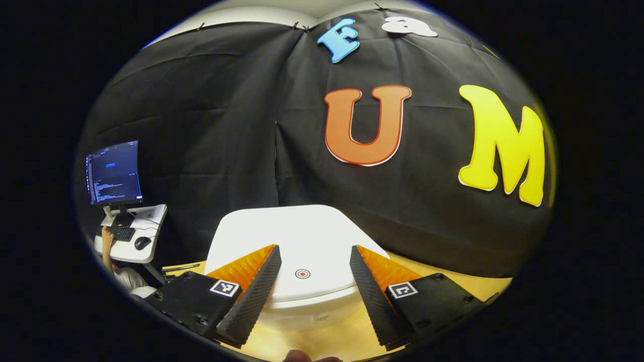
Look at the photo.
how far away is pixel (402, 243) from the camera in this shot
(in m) Estimated at 0.44 metres.
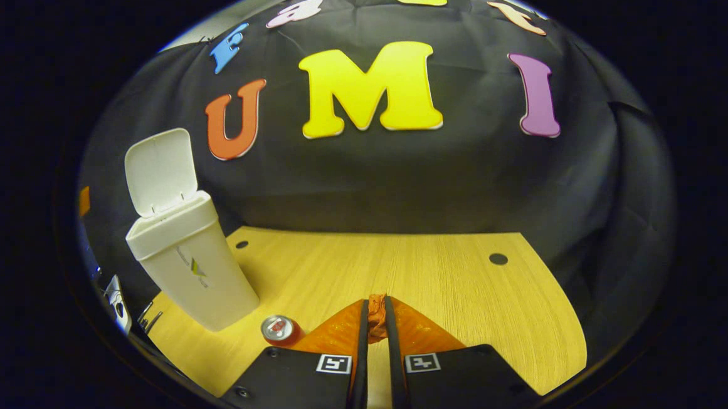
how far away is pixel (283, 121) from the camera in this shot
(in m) Estimated at 0.52 metres.
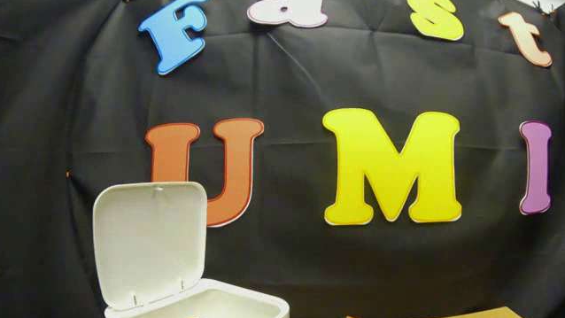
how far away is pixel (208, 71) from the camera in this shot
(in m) Estimated at 0.73 metres.
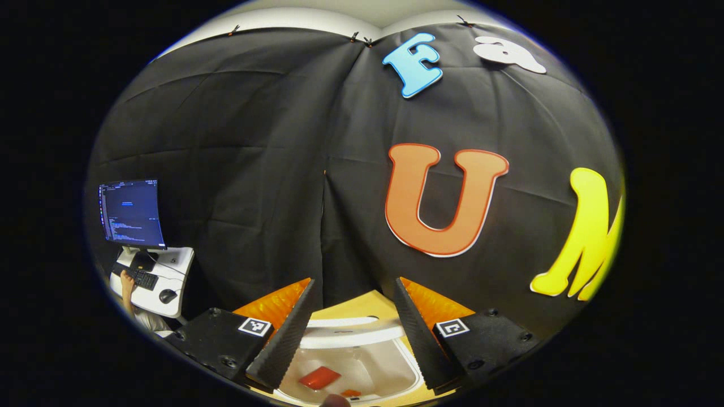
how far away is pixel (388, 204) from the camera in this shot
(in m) Estimated at 0.50 metres.
